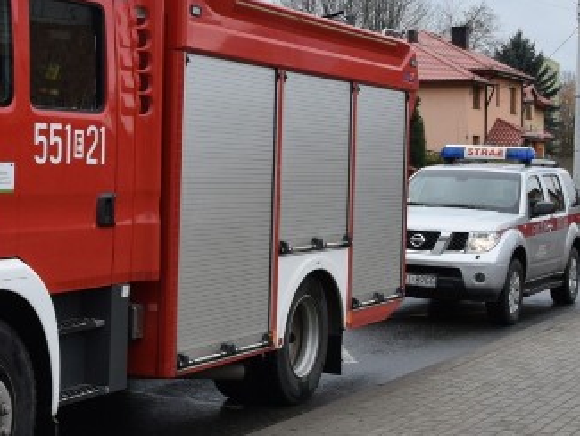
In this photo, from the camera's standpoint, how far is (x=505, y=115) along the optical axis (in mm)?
71592

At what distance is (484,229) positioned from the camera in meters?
14.0

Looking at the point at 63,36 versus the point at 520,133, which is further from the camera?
the point at 520,133

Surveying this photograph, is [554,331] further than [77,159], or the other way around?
[554,331]

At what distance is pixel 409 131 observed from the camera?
1063 centimetres

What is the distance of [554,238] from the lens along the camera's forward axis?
15.8m

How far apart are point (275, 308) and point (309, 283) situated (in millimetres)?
809

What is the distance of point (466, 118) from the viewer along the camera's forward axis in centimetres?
6301

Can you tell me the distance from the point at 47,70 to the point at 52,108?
19cm

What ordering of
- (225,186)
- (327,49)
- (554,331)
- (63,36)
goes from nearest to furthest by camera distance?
1. (63,36)
2. (225,186)
3. (327,49)
4. (554,331)

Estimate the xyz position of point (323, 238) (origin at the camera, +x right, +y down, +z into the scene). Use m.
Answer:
(0.23, 0.15, 8.86)

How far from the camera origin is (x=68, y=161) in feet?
19.9

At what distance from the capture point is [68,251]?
608 centimetres

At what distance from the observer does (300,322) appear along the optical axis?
895 centimetres

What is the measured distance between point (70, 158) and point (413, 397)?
3953mm

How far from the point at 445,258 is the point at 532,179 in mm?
2307

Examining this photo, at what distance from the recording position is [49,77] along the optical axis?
19.5ft

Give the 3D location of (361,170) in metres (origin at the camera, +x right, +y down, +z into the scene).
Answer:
(0.53, -0.36, 9.50)

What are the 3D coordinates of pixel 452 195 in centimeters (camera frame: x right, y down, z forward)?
(192, -27, 1509)

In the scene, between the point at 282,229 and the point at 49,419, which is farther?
the point at 282,229

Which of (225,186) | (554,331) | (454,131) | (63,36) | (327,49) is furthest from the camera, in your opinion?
(454,131)

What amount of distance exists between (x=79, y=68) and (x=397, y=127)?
452 cm

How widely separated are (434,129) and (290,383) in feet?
181
